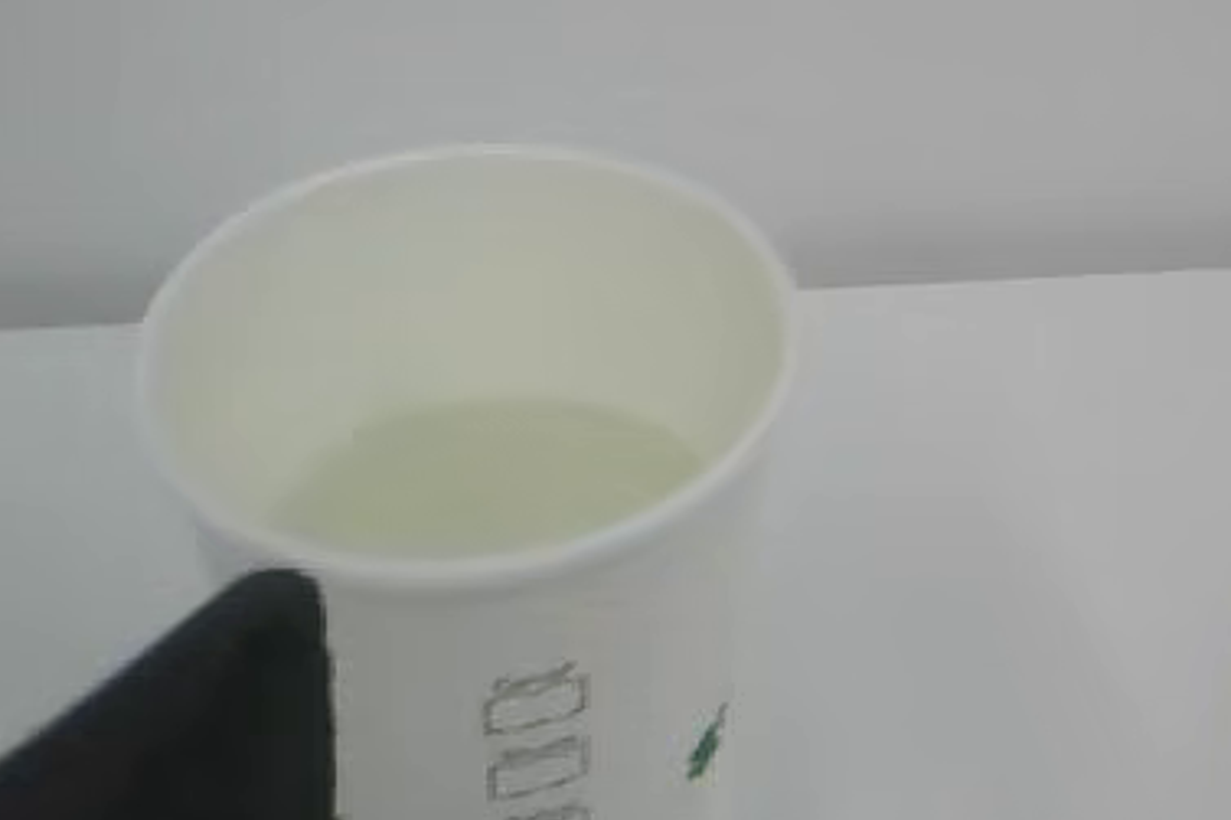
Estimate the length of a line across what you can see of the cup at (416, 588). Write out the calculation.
Physical span ~ 6.6 cm
Opposite edges: (208, 553), (729, 641)
Span in pixels = sqrt((729 - 208)**2 + (641 - 553)**2) = 528 px
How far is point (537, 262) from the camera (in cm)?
24.6
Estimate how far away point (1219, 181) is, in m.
0.454
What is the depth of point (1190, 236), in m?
0.464
